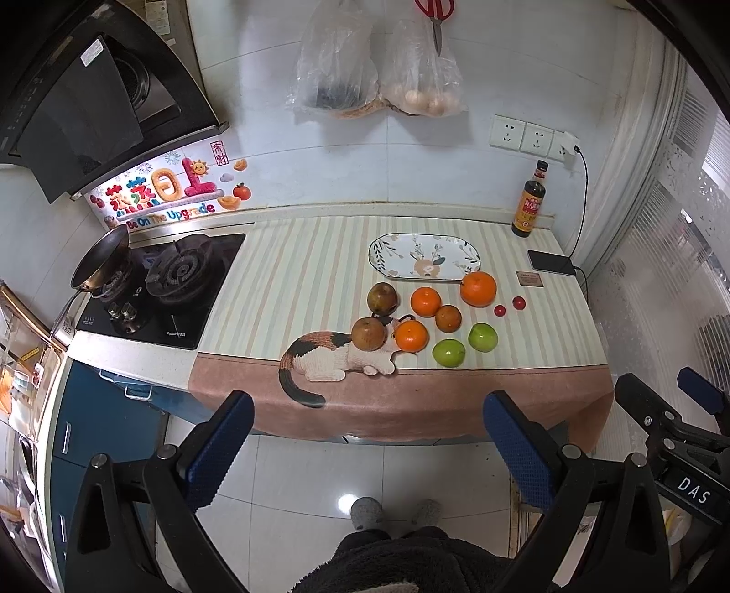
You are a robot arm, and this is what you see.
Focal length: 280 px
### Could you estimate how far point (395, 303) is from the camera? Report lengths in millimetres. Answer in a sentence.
Relative to the camera, point (395, 303) sits at a depth of 582 millimetres.

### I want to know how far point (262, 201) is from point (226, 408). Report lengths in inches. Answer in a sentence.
Taking depth into account, point (262, 201) and point (226, 408) are 32.6 inches apart.

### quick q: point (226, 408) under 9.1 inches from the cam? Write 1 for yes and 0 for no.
1

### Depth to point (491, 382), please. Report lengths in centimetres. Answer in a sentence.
From the lens, point (491, 382) is about 49.9 centimetres away.

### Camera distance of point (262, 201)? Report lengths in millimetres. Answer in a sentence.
Looking through the camera, point (262, 201) is about 781 millimetres away.

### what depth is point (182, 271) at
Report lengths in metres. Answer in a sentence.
Point (182, 271) is at a depth of 0.694 metres.

